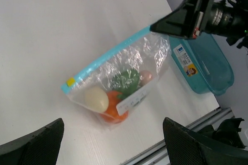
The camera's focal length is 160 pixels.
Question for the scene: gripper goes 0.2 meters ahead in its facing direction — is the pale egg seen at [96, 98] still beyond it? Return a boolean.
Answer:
false
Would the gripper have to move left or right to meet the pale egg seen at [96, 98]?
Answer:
left
